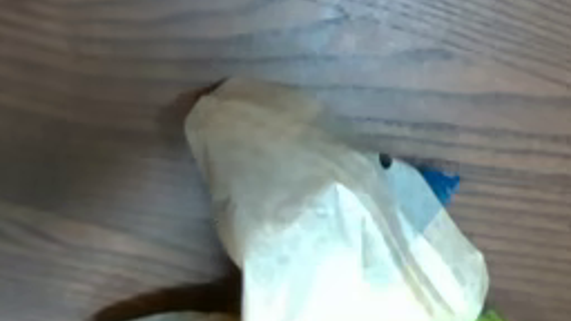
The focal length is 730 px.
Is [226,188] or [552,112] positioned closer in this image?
[226,188]

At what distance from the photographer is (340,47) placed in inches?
13.05

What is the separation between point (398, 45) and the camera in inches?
13.19

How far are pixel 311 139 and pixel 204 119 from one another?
44mm

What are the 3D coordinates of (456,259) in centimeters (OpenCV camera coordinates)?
(7.4, 4.3, 30.8)

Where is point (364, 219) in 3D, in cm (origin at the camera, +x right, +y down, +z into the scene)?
(3.2, 2.3, 28.3)

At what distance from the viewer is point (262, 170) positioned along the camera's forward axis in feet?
0.93

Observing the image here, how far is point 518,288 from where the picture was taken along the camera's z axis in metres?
0.37

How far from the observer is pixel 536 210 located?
0.36 m

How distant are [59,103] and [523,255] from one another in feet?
0.77

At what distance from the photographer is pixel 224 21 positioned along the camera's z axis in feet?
1.06

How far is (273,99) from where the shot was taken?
0.32 metres

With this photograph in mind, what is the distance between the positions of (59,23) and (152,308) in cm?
13.4

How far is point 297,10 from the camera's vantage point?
1.068 feet

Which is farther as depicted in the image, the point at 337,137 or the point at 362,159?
the point at 337,137

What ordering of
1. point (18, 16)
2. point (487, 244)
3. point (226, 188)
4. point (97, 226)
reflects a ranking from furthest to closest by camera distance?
point (487, 244)
point (97, 226)
point (18, 16)
point (226, 188)

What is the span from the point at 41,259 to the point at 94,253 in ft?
0.07

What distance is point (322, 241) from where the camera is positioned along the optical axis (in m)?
0.28

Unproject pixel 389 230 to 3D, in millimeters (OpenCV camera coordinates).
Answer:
(43, 29, 292)

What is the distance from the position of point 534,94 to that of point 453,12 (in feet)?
0.19

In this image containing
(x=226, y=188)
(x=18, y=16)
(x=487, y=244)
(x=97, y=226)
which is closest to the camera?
(x=226, y=188)

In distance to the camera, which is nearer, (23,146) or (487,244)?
(23,146)
